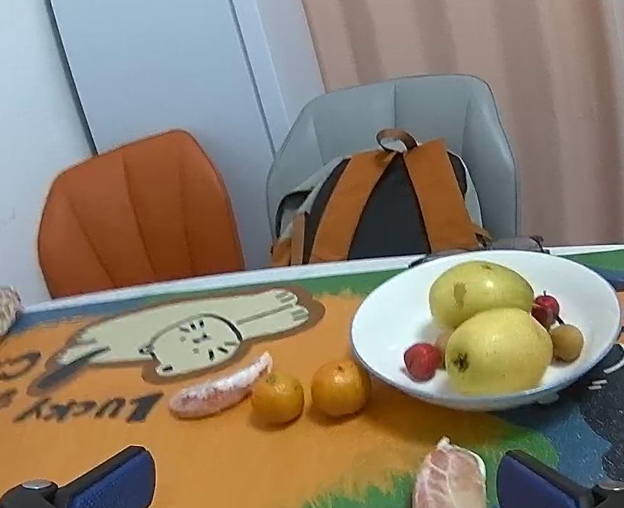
### does the surface at (561, 382) sit closer to the lens than the surface at (544, 147) does
A) No
B) Yes
B

### does the surface at (622, 171) sit closer to the lens than the surface at (202, 365) does
A) No
B) Yes
A

### does the surface at (445, 480) sit closer to the lens than the surface at (227, 55) does
A) No
B) Yes
B

### Judging from the image, how far is the surface at (227, 55) from the surface at (544, 147)?
A) 17 cm
B) 53 cm
C) 30 cm
D) 94 cm
D

### Please report the distance between the lens and the surface at (546, 414).
A) 32 cm
B) 18 cm
C) 57 cm
D) 102 cm
A

### What is the distance between the surface at (622, 171) and the surface at (445, 480), measured point to point?
A) 270 cm
B) 149 cm
B

